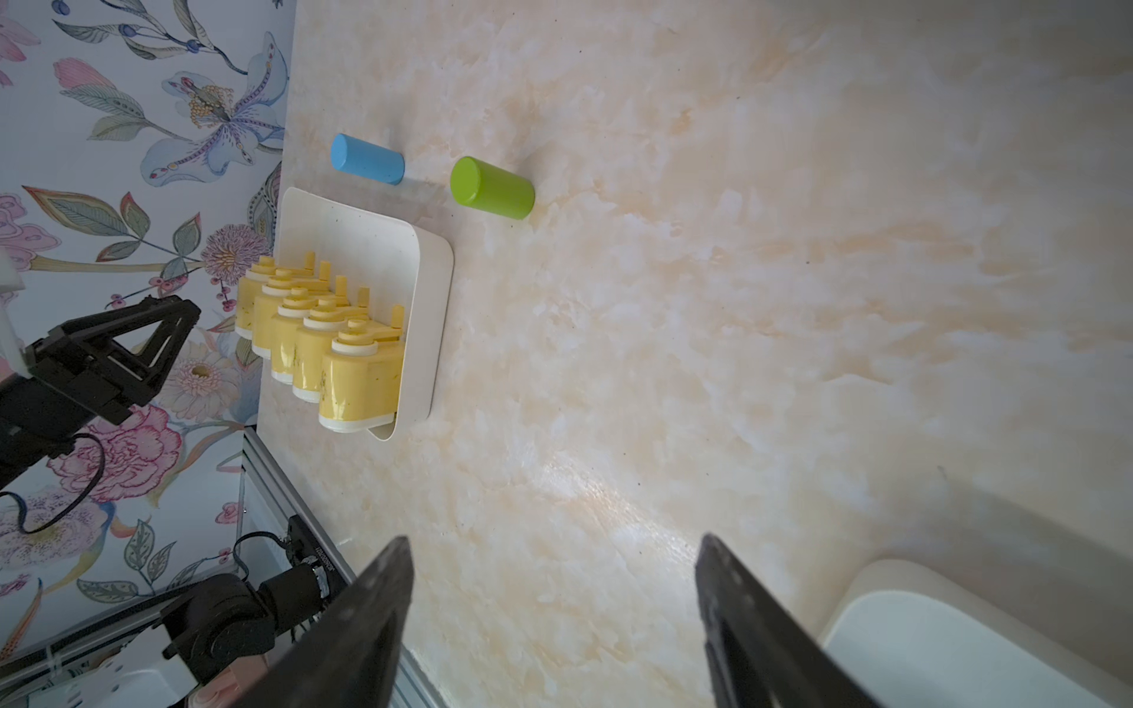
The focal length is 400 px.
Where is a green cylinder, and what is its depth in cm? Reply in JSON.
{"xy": [485, 187], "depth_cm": 25.7}
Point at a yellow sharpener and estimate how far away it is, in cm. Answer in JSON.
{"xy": [360, 387], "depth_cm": 33.3}
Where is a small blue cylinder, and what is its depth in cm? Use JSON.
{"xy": [360, 158], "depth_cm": 35.3}
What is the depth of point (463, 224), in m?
0.346
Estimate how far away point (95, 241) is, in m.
0.476
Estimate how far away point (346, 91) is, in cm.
44.6
